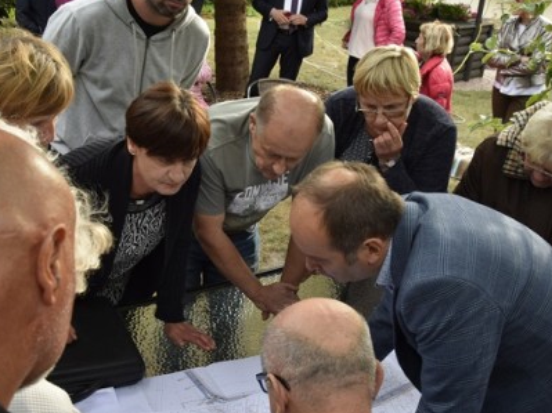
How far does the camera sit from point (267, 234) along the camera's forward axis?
525cm

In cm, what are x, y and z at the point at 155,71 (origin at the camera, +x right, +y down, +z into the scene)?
(-53, -60, 318)

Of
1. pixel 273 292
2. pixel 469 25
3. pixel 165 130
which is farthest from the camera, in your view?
pixel 469 25

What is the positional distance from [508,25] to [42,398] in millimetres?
5947

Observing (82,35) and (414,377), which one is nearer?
(414,377)

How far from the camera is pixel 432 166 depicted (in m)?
3.04

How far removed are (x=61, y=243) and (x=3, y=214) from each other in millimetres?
97

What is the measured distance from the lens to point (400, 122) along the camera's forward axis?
297 centimetres

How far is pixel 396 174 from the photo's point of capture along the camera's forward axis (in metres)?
3.00

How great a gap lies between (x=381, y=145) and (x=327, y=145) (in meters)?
0.24

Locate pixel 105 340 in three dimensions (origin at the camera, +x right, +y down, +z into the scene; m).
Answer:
(-0.52, 0.41, 2.19)

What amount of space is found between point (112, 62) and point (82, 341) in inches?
54.0

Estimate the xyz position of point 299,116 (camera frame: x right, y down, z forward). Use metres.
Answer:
(0.08, -0.30, 2.43)

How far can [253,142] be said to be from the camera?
254 centimetres

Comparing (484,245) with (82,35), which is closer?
(484,245)

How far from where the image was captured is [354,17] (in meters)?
7.62

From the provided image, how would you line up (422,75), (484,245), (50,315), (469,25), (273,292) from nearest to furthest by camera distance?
1. (50,315)
2. (484,245)
3. (273,292)
4. (422,75)
5. (469,25)

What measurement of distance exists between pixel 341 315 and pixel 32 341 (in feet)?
2.49

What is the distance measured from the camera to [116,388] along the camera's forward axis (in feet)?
7.03

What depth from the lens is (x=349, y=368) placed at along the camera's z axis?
1450mm

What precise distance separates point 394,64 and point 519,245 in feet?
4.06

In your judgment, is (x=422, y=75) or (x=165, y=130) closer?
(x=165, y=130)

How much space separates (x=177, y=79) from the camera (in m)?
3.32
